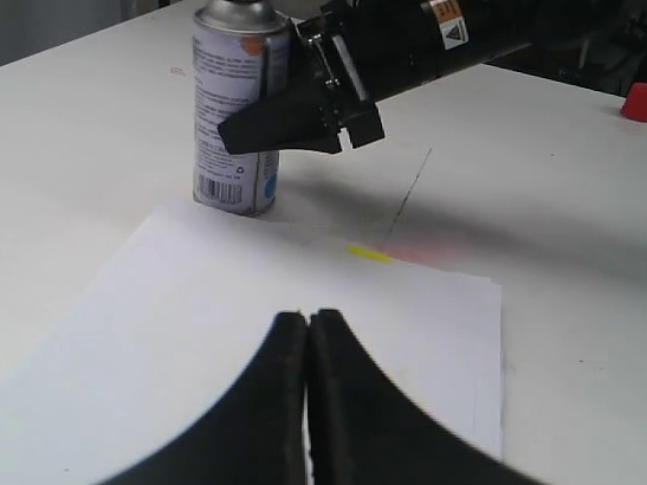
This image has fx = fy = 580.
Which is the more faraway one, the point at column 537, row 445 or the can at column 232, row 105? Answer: the can at column 232, row 105
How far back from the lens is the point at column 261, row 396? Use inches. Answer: 3.3 in
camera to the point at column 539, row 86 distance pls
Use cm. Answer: 72.9 cm
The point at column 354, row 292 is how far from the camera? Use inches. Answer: 14.3 in
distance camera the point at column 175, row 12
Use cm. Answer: 78.1 cm
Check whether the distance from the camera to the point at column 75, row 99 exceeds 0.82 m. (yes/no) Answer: no
